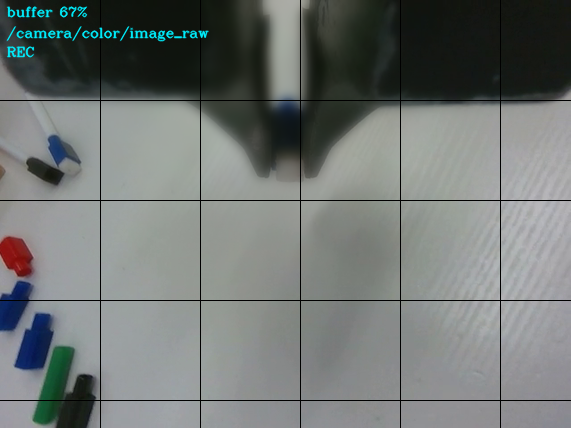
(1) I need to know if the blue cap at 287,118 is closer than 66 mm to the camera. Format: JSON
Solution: {"estimate": false}
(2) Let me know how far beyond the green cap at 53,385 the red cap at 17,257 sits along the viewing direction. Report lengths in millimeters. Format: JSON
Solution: {"estimate_mm": 39}
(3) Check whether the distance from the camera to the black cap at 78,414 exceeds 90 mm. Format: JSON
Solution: {"estimate": true}
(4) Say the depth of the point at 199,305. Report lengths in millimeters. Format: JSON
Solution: {"estimate_mm": 194}
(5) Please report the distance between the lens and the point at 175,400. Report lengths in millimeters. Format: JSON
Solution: {"estimate_mm": 184}
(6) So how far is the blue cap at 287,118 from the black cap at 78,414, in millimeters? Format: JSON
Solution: {"estimate_mm": 200}
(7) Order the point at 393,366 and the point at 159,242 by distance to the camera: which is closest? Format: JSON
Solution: {"estimate": "point at 393,366"}
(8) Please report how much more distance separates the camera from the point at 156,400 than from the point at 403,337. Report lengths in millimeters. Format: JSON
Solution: {"estimate_mm": 32}
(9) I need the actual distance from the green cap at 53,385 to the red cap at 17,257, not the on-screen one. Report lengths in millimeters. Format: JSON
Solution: {"estimate_mm": 96}
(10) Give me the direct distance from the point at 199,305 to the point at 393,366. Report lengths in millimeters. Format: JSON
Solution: {"estimate_mm": 105}
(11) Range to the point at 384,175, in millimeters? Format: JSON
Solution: {"estimate_mm": 179}
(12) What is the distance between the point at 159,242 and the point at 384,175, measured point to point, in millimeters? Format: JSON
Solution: {"estimate_mm": 139}
